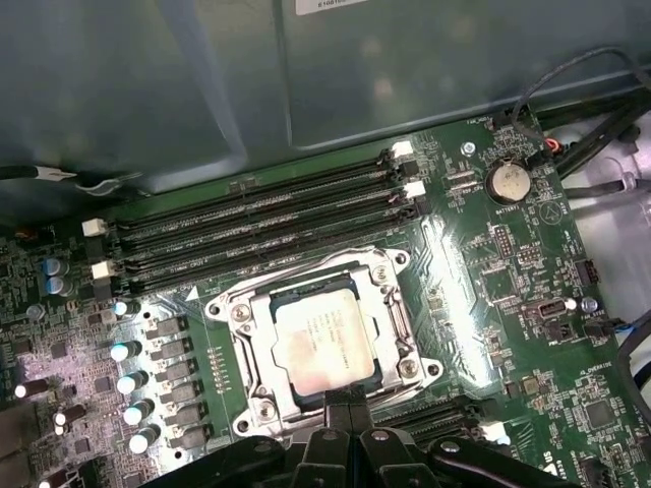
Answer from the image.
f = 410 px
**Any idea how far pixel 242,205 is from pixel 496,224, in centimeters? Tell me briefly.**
The vector from pixel 242,205 to pixel 496,224 has a length of 13.0 cm.

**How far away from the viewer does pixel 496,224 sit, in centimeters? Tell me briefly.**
From the viewpoint of this photo, pixel 496,224 is 20.8 cm away.

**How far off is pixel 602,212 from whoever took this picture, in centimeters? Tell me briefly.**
In camera coordinates, pixel 602,212 has a depth of 22.8 cm.

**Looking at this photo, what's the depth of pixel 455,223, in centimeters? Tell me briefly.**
The distance between the lens and pixel 455,223 is 20.7 cm.

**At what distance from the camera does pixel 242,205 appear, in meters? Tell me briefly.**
Measured from the camera, pixel 242,205 is 0.201 m away.

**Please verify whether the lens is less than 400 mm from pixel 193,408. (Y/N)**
Y.

